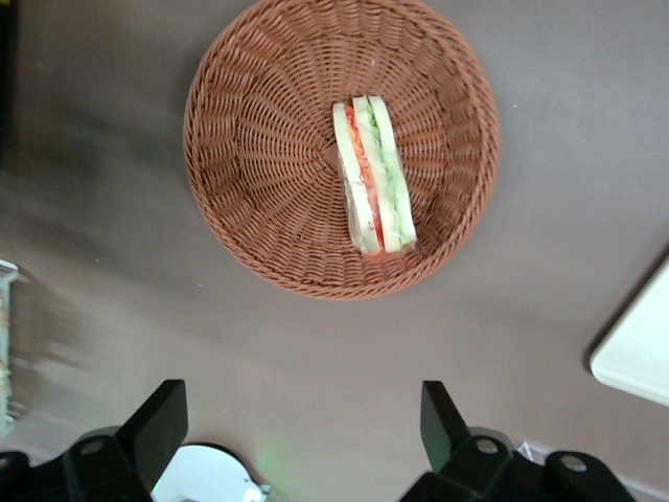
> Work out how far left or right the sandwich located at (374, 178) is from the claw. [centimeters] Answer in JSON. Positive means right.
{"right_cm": 4.5}
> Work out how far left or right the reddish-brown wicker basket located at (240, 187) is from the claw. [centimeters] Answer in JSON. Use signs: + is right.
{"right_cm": -9.2}
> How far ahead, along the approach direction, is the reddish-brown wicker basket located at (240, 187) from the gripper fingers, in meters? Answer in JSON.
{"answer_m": 0.299}
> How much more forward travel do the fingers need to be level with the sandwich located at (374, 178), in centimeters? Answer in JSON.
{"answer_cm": 20.1}
